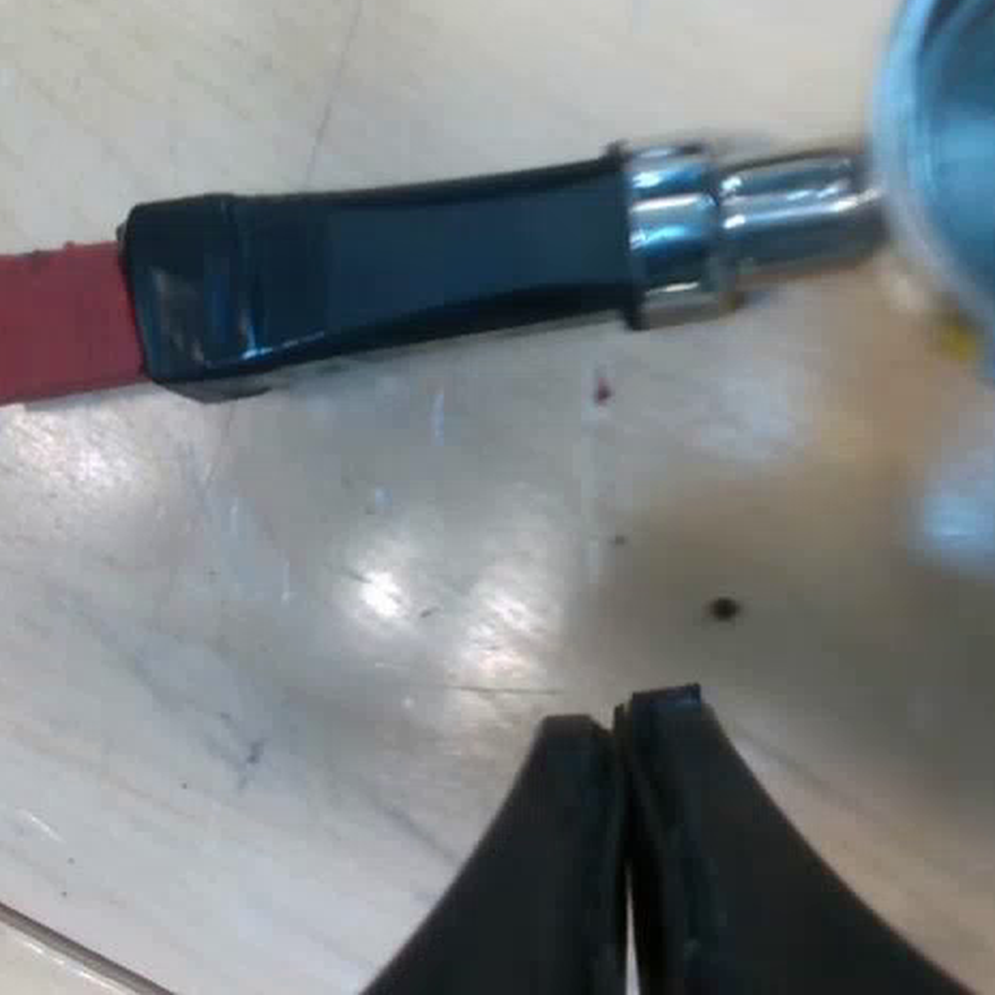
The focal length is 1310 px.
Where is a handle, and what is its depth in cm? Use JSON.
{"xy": [254, 288], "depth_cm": 17.8}
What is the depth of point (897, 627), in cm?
19.6
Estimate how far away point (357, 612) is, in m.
0.211
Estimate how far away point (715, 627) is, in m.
0.201
